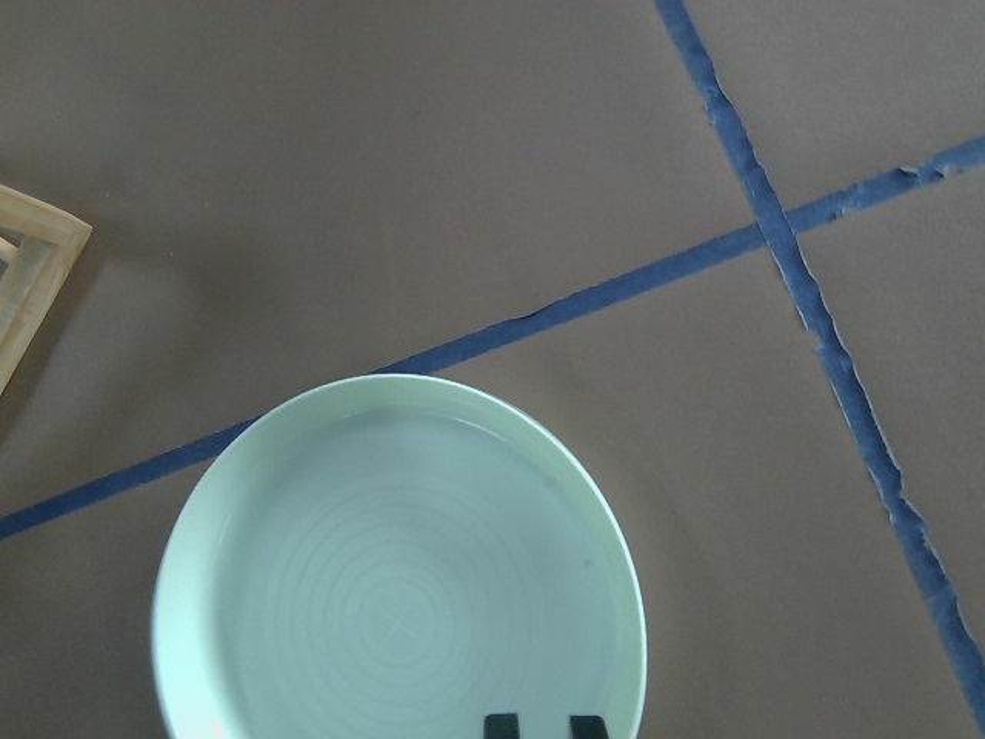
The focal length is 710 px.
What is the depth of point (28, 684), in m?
0.32
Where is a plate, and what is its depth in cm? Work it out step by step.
Position in the image: (402, 571)
Endpoints: (163, 556), (630, 556)
Apparent size = 630 - 163 = 467 px
Real size: about 18.1 cm
Depth = focal length * real size / apparent size = 710 * 18.1 / 467 = 27.5 cm
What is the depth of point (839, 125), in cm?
26.3
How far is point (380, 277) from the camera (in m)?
0.30
